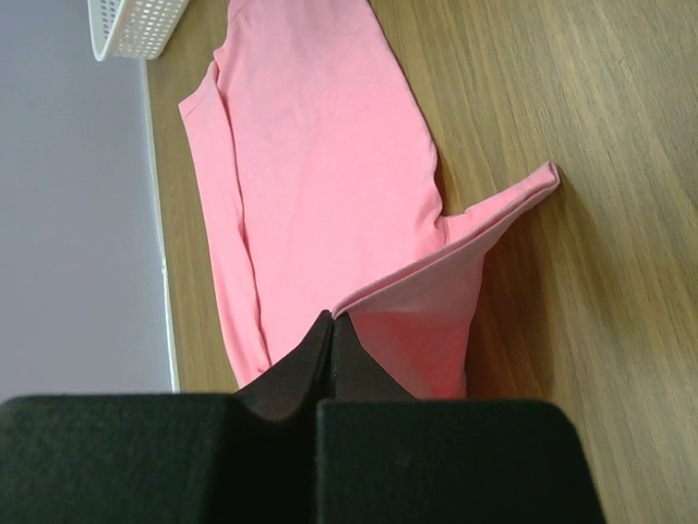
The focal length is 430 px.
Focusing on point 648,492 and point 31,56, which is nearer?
point 648,492

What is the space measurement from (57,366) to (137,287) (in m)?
0.161

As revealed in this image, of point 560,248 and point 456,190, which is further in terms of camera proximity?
point 456,190

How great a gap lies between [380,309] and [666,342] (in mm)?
140

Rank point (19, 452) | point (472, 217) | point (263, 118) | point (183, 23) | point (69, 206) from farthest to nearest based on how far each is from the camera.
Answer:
point (69, 206) > point (183, 23) > point (263, 118) > point (472, 217) > point (19, 452)

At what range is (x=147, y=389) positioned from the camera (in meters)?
0.681

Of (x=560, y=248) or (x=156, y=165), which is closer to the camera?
(x=560, y=248)

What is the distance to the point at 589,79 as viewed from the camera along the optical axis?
8.54 inches

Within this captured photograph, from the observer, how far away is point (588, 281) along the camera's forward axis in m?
0.220

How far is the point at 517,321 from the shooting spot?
25.0cm

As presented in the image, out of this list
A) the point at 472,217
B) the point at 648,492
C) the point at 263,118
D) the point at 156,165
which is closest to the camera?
the point at 648,492

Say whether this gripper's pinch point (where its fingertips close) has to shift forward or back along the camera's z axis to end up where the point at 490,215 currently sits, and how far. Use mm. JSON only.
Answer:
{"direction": "forward", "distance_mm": 104}

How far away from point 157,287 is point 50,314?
0.517ft

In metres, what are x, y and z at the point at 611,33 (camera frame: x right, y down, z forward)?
(0.128, -0.116, 0.209)

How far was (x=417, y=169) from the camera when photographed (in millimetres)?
300

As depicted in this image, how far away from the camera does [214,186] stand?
541mm

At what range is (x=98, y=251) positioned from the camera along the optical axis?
68.0 cm

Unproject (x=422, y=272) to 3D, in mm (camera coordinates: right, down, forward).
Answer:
(29, 2, 177)

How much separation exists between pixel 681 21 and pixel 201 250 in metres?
0.544

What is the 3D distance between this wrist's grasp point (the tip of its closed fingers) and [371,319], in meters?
0.019

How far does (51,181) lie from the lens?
2.160 ft

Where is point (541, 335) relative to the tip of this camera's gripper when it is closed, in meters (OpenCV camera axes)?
(0.112, 0.022, 0.090)

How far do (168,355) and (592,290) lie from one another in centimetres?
66.9

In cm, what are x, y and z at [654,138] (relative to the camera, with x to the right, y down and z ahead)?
(14.1, -6.0, 19.6)

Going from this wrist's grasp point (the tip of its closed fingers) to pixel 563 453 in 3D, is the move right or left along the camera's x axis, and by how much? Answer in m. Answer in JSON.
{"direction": "right", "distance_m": 0.021}

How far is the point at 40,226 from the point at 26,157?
0.109 m

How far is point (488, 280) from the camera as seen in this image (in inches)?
10.33
